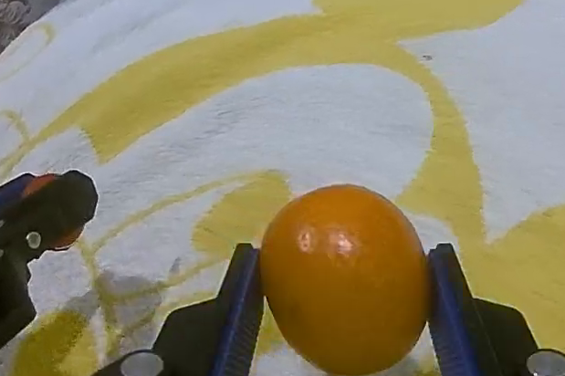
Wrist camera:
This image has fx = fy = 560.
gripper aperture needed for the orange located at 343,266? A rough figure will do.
3cm
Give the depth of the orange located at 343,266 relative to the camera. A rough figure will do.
11cm
